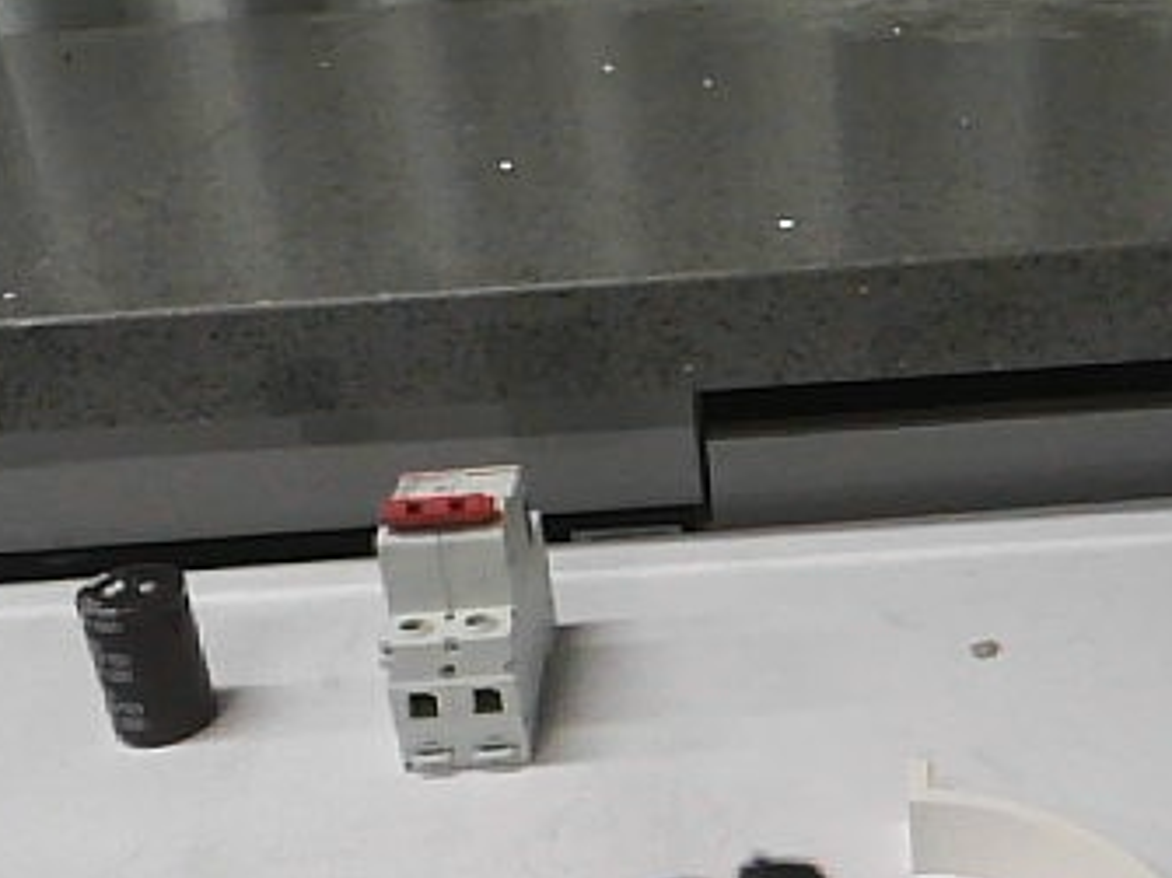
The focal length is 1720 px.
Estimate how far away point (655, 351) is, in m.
0.55
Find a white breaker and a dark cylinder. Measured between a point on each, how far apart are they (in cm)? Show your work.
White breaker: pixel (463, 540), depth ≈ 46.1 cm
Dark cylinder: pixel (145, 645), depth ≈ 48.9 cm
Difference in the image plane ≈ 9.8 cm
Depth difference = 48.9 - 46.1 = 2.8 cm
Distance = √(difference in the image plane² + depth difference²) = √(9.8² + 2.8²) = 10.2 cm
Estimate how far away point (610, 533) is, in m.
0.60
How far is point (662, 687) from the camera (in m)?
0.51
